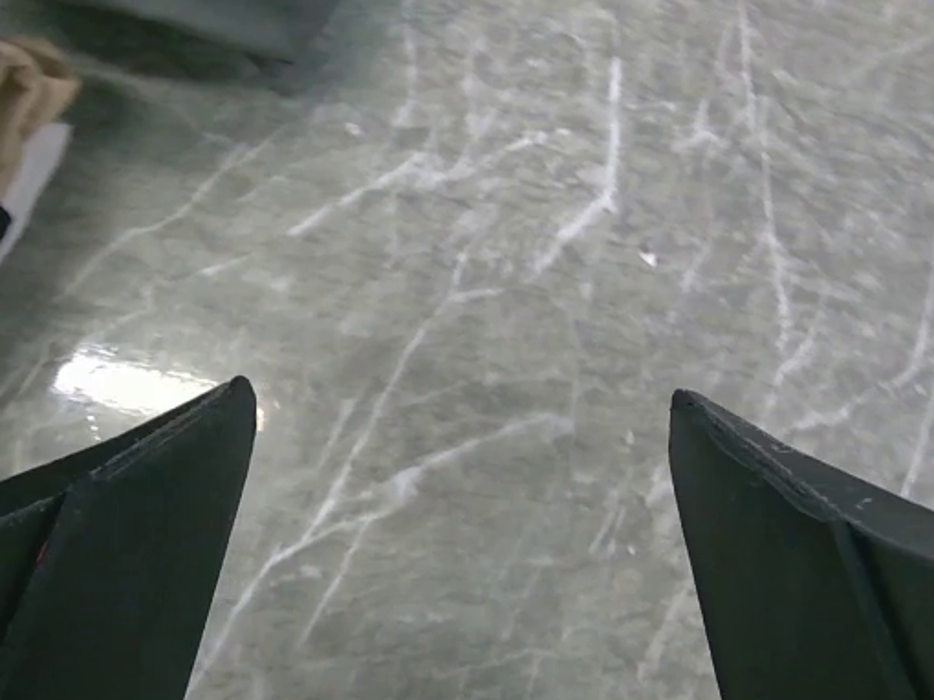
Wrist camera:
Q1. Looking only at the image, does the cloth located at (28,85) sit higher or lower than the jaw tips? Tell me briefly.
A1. In the image, the cloth located at (28,85) appears higher than the jaw tips.

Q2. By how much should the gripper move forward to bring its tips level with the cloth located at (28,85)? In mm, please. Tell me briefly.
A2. The approach-axis offset between the TCP and the cloth located at (28,85) is 134 mm.

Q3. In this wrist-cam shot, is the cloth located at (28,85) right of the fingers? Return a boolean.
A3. False

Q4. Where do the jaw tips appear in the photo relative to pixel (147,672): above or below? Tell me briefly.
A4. The jaw tips appear above pixel (147,672) in the photo.

